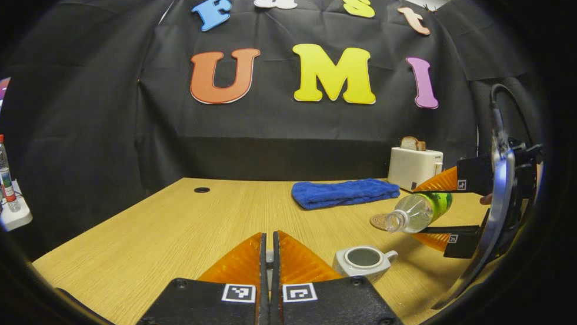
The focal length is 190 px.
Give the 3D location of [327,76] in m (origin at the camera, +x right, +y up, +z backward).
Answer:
(0.164, 0.388, -0.670)

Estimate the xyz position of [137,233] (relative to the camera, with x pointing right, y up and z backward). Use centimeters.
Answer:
(-27.6, -15.7, -24.4)

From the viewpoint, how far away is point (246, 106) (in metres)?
0.67

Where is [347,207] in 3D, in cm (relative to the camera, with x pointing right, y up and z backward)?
(15.7, -13.4, -46.7)

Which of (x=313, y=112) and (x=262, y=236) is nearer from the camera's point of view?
(x=262, y=236)

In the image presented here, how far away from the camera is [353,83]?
0.67m

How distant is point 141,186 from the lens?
64.9cm

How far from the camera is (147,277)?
147mm

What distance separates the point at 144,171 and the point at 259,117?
1.911ft

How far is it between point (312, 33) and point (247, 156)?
2.237 feet

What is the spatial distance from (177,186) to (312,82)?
2.202ft

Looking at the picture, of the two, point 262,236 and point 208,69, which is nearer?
point 262,236

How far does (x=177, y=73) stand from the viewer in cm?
62.8

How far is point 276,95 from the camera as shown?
674mm

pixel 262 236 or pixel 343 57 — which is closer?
pixel 262 236

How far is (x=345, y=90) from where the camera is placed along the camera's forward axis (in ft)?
2.23

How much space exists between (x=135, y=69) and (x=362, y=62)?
101.5 cm

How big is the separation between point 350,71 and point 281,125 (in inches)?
15.59

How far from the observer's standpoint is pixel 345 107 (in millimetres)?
685

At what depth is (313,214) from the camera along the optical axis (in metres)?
0.43

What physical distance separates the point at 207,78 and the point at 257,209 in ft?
2.03
